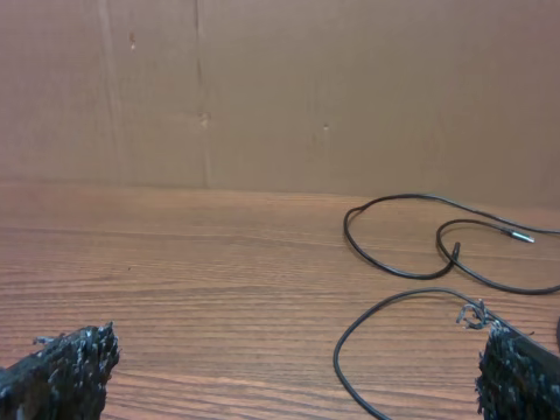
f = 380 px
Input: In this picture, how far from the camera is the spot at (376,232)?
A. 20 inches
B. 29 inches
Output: A
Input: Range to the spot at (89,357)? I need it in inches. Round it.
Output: 3 inches.
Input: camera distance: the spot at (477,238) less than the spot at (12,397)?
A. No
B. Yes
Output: A
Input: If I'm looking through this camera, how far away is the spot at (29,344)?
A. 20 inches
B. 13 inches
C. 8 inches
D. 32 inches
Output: B
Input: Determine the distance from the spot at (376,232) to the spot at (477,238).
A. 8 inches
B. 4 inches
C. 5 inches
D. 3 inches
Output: C
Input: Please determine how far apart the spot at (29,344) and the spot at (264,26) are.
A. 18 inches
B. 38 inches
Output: A
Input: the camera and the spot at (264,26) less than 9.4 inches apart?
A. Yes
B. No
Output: B
